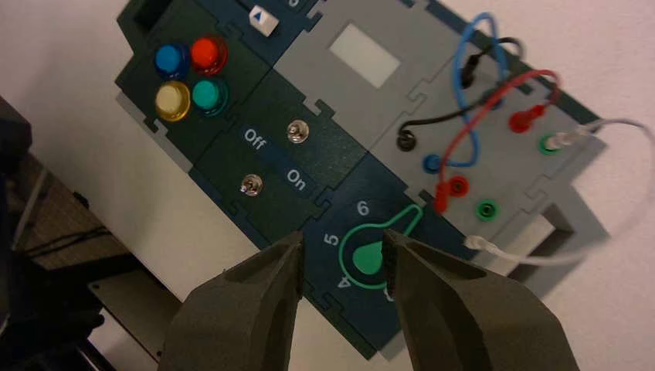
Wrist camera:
Compute the depth of the green knob at x=368, y=259 in camera coordinates. Round it. 21 centimeters
What is the true 3D distance from the green knob at x=368, y=259 to the slim black plug at x=402, y=141? Round it. 8 centimeters
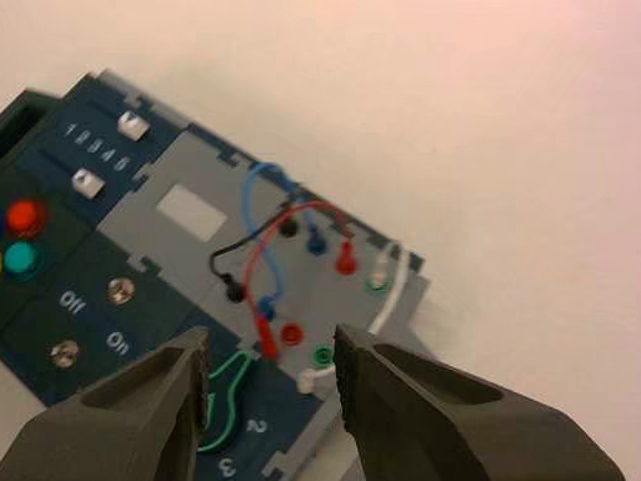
Compute the depth of point x=575, y=93 in camera coordinates. Round it. 50 centimeters
What is the true 3D distance from point x=179, y=144 to point x=325, y=374? Round it. 20 centimeters
